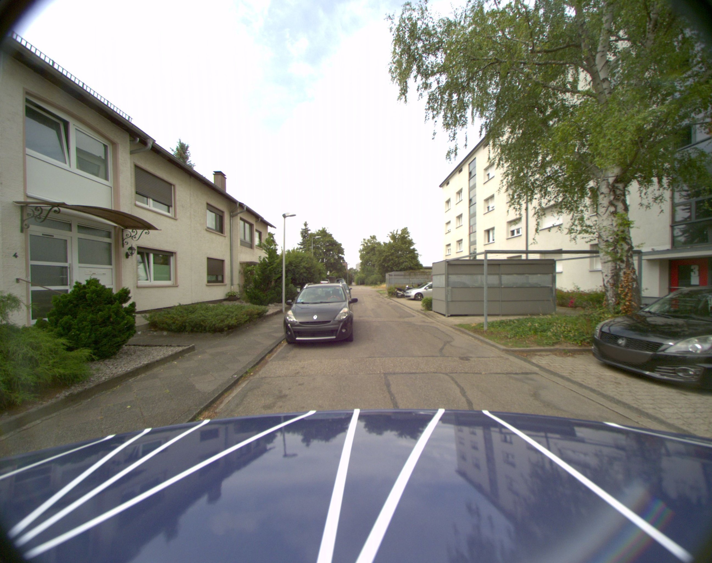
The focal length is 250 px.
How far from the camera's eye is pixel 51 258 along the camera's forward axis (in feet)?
23.2

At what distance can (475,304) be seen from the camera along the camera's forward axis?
10.0 meters

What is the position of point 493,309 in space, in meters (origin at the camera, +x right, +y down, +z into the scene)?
(5.46, 0.99, 10.04)

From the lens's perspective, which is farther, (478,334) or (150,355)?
(478,334)

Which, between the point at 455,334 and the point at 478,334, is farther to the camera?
the point at 455,334

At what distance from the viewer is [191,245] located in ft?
37.2

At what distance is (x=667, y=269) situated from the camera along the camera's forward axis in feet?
32.0

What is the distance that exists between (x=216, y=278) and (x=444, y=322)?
39.0 feet

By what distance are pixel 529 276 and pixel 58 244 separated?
14.4 meters

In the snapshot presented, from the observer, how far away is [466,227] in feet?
85.9

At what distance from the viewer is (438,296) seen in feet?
35.2

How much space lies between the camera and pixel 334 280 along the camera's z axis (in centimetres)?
5153

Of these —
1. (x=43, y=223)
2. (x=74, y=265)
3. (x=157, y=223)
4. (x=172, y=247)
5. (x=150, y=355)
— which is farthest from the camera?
(x=172, y=247)

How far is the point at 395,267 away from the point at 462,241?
7.70 meters

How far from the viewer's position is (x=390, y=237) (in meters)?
30.9

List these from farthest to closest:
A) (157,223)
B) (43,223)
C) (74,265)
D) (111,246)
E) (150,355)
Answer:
1. (157,223)
2. (111,246)
3. (74,265)
4. (43,223)
5. (150,355)

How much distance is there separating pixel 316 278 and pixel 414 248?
12.0m

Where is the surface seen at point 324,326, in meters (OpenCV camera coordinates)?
(-0.73, 0.94, 5.52)

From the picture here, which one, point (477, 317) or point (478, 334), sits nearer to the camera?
point (478, 334)

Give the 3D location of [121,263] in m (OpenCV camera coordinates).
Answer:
(-6.76, -0.59, 7.15)

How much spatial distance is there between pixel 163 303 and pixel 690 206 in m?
19.6

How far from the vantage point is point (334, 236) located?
49.4m

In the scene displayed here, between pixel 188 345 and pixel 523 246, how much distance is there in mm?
19852
